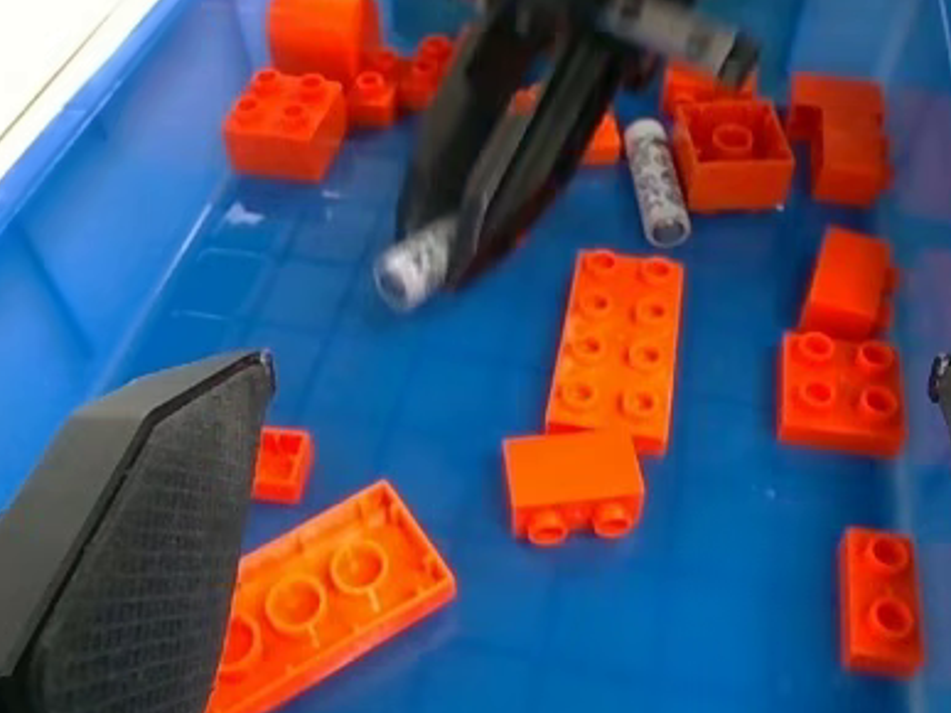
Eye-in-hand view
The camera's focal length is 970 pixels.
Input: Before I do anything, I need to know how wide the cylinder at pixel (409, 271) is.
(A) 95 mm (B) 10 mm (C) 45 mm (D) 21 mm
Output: (D) 21 mm
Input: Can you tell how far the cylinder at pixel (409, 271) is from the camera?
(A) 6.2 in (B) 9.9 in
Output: (B) 9.9 in
